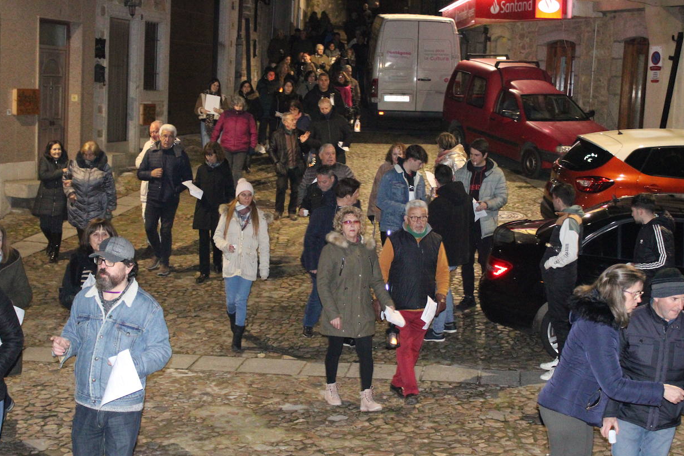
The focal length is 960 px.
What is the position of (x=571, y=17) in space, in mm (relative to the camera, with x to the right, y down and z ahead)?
(5439, -4993, 22737)

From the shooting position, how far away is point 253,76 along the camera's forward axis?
29.5 m

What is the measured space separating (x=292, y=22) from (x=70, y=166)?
79.3ft

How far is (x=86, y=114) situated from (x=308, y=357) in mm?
9678

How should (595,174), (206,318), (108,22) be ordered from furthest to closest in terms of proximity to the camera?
(108,22) > (595,174) > (206,318)

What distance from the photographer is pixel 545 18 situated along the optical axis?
2286 centimetres

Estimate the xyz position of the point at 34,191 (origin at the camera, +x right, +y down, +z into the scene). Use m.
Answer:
(-4.76, -0.56, 14.80)

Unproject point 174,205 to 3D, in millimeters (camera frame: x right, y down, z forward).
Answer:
(-2047, -281, 11691)

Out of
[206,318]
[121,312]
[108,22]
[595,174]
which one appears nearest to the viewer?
[121,312]

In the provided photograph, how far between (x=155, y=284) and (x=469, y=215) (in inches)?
155

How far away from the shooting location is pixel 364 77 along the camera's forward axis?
30466 millimetres

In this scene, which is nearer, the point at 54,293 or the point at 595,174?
the point at 54,293

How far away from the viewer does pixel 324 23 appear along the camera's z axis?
37967 millimetres

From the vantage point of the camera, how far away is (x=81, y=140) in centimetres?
1692

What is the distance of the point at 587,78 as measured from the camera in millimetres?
24744

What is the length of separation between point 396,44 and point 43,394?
54.5 ft

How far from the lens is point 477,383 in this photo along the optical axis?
8279 mm

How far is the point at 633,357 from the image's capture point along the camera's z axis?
5.14m

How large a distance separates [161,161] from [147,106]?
28.1ft

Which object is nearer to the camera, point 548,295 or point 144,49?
point 548,295

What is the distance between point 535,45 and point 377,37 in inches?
266

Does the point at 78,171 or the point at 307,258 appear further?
the point at 78,171

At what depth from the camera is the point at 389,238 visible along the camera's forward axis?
25.4 feet
